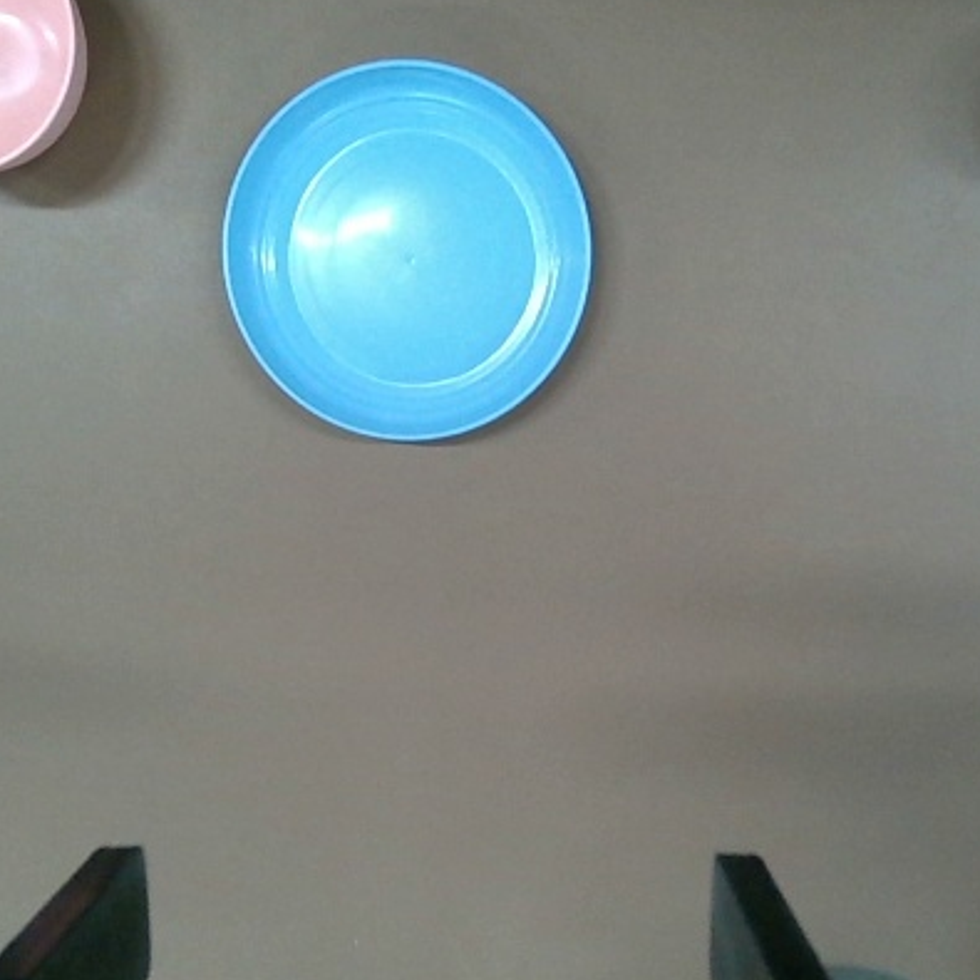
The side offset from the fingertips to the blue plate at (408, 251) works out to 3.8 centimeters to the left.
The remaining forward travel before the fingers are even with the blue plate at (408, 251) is 38.9 centimeters.
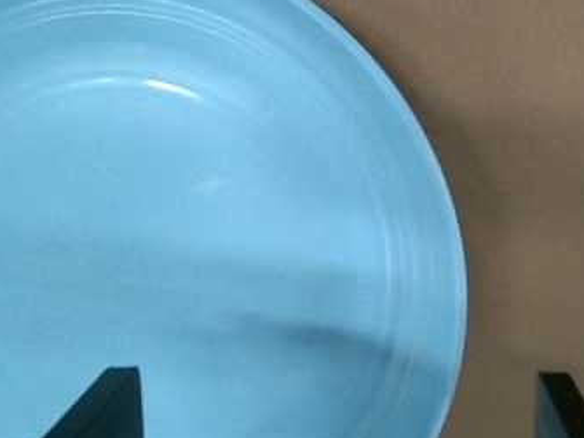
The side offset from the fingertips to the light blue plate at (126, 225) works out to 6.4 centimeters to the left.
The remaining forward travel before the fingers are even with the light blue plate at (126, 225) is 3.3 centimeters.
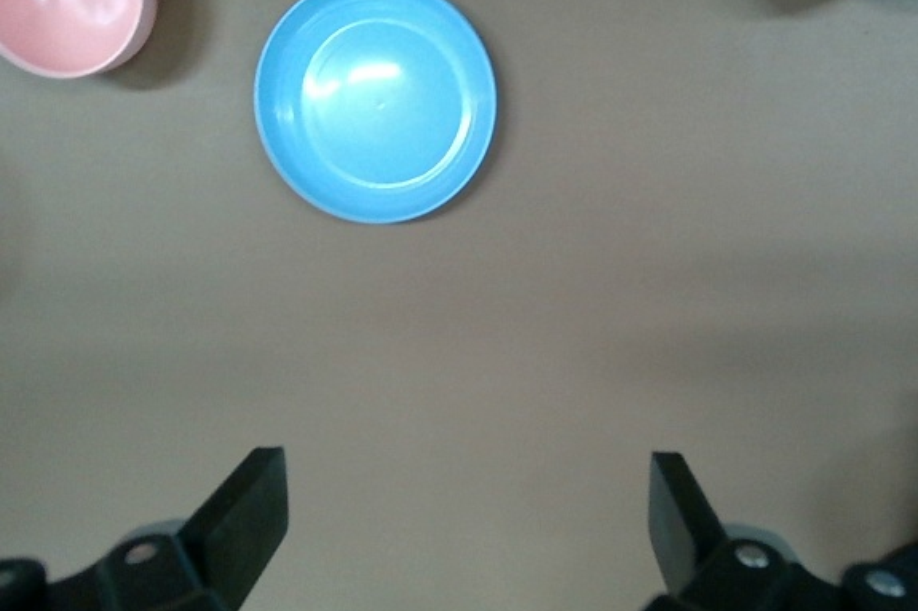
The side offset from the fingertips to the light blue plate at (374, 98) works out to 10.4 centimeters to the left.
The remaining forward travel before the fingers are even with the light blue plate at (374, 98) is 37.6 centimeters.
